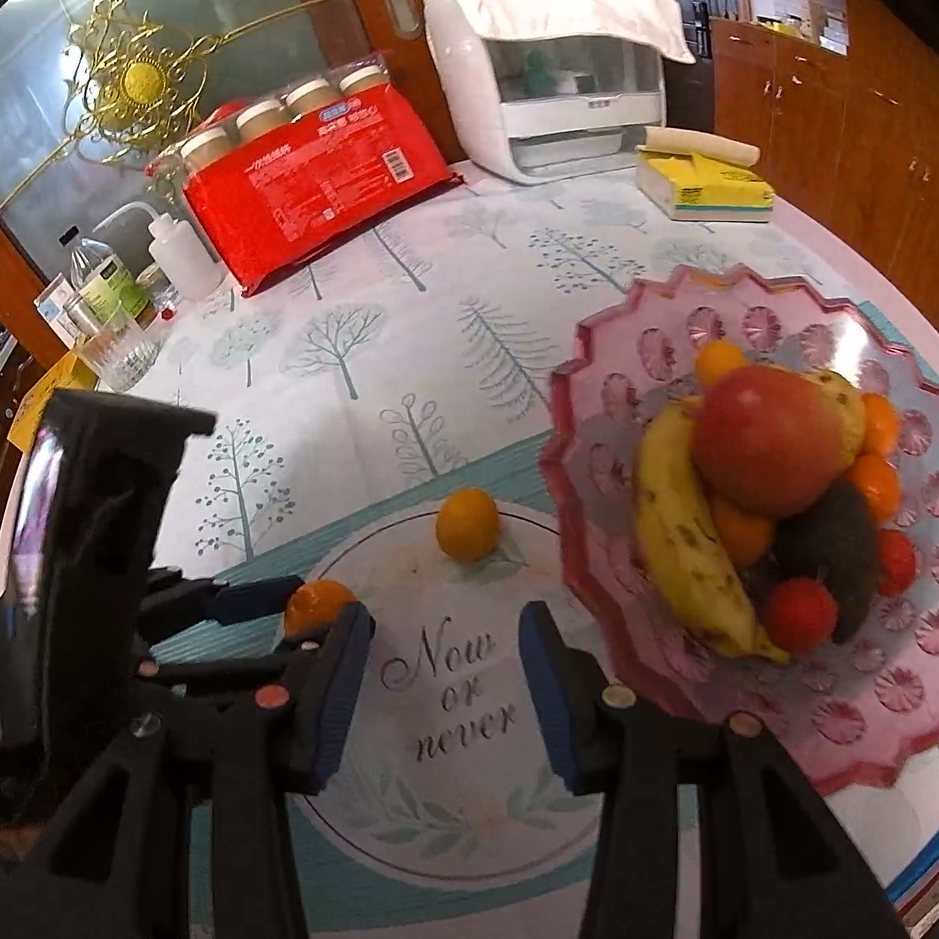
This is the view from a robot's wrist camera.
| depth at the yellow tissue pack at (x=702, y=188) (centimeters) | 29.9 |
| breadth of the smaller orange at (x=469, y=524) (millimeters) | 32 |
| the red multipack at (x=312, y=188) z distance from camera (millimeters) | 367 |
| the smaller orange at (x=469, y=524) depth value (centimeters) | 20.8 |
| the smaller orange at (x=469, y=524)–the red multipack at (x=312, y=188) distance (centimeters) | 40.2 |
